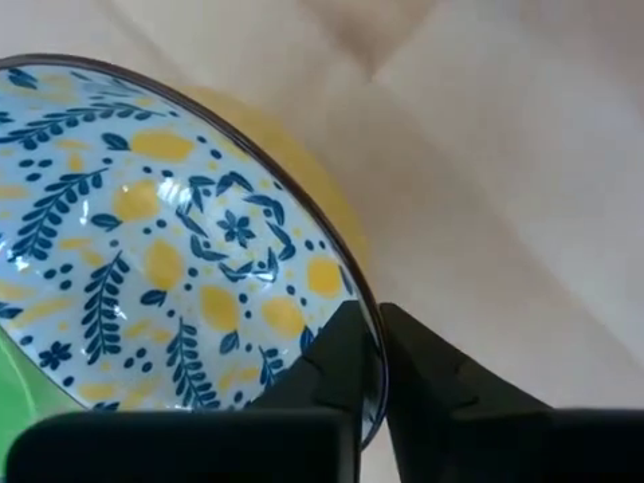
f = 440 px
Answer this for the image: the surface at (215, 42) closer to the camera than the surface at (552, 105)? Write 1 for yes and 0 for no.
0

What depth would a depth sensor at the camera report for the surface at (213, 138) in centimeters?
13.4

Tell me if the surface at (2, 303) is nearer to the camera than 30 cm. Write 1 for yes and 0 for no.
1

Depth to the surface at (18, 120), please. [centimeters]
12.2

From the surface at (552, 105), how far is the surface at (2, 303) in centimeters?
18.0

